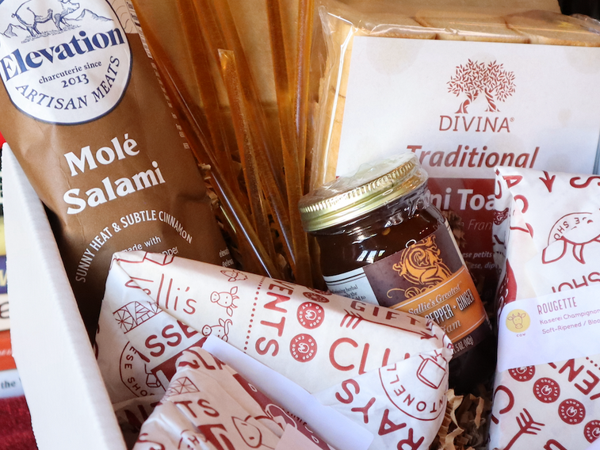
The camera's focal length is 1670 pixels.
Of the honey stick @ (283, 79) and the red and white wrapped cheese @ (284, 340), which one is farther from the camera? The honey stick
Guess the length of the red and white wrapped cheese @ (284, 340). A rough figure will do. 16 centimetres
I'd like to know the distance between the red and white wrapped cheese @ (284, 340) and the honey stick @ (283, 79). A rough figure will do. 24 centimetres
